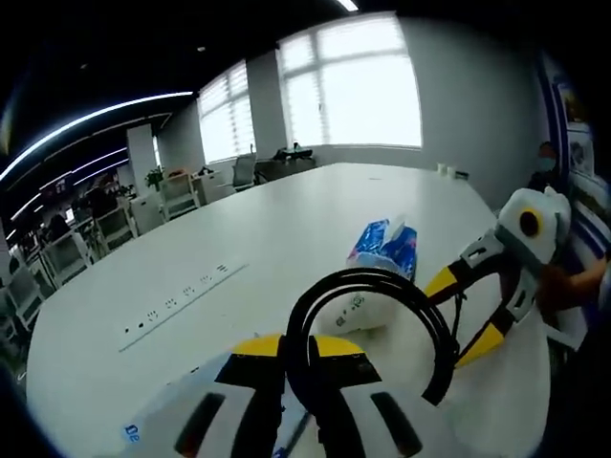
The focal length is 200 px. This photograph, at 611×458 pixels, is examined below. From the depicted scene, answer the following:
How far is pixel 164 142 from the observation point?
4.358 meters

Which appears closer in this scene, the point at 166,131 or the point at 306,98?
the point at 306,98

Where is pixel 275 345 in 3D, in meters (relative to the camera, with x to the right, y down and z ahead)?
(-0.015, 0.061, 0.093)

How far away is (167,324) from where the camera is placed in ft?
0.775

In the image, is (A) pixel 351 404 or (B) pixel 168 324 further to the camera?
(B) pixel 168 324

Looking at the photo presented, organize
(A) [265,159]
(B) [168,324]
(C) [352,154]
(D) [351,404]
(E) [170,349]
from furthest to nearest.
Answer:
1. (A) [265,159]
2. (C) [352,154]
3. (B) [168,324]
4. (E) [170,349]
5. (D) [351,404]

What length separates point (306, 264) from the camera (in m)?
0.365

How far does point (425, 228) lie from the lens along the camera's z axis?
0.451m

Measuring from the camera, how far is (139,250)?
51.0cm

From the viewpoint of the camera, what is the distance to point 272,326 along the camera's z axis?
23.9 cm

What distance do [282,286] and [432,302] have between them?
0.224 meters

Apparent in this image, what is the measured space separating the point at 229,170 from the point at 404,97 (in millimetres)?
3002

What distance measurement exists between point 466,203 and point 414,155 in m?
1.384

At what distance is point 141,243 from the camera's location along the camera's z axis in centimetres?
56.0

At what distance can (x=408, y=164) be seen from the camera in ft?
5.997

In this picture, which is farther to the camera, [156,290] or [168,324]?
[156,290]

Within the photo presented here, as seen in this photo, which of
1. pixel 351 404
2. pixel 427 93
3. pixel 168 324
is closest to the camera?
pixel 351 404

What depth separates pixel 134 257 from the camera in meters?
0.462

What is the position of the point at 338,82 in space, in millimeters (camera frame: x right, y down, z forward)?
(393, -1706, 1887)

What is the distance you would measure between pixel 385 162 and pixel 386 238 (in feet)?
6.435

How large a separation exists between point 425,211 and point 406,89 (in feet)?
5.949

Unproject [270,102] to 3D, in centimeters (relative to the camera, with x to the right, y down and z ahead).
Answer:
(-48.5, -178.9, 243.6)

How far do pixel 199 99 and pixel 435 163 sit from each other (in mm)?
4443
